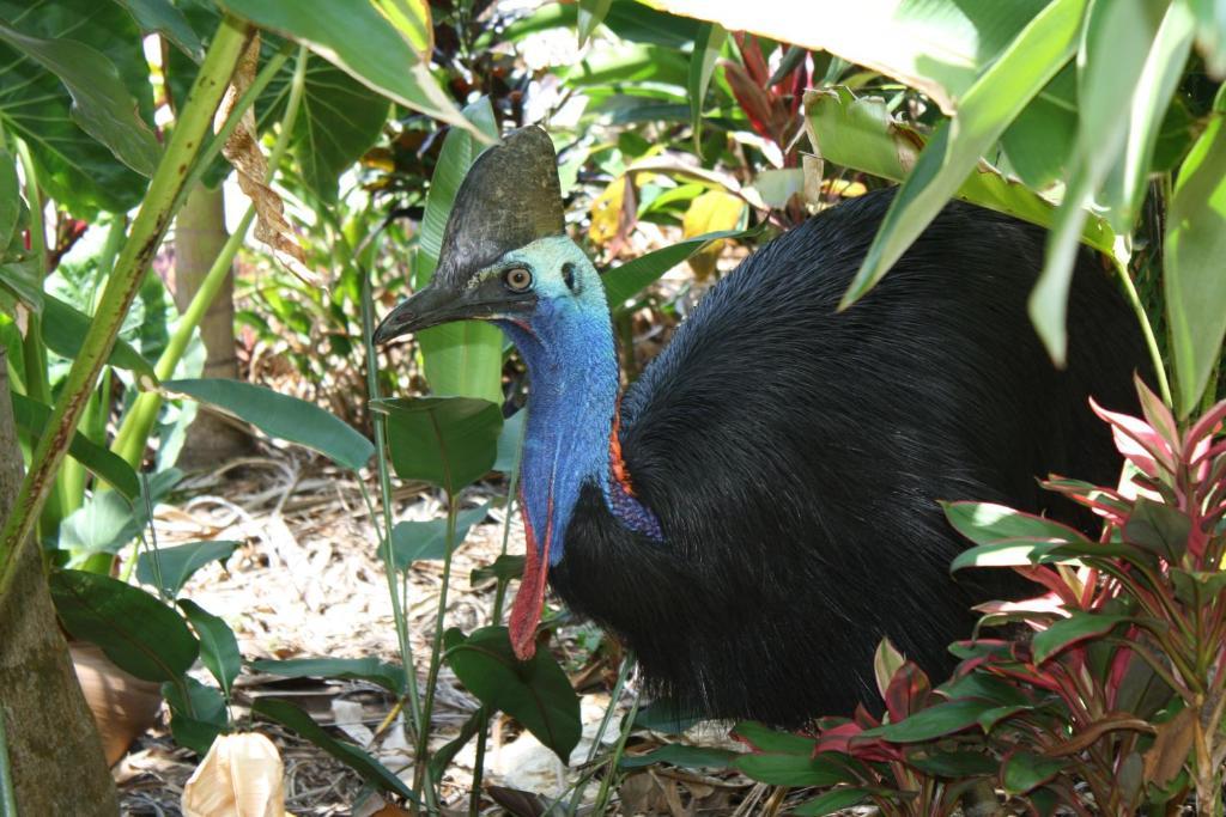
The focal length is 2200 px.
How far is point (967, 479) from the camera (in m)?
2.581
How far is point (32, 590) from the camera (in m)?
2.283
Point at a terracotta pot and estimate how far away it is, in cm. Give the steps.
Pixel: (114, 699)
Opposite edges: (83, 642), (137, 737)
Size in pixels = √((137 − 83)² + (737 − 642)²) = 109 px
Real size ≈ 14.0 cm
Depth = focal length × real size ÷ size in pixels = 2200 × 14.0 ÷ 109 = 282.6 cm
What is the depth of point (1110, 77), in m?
1.437
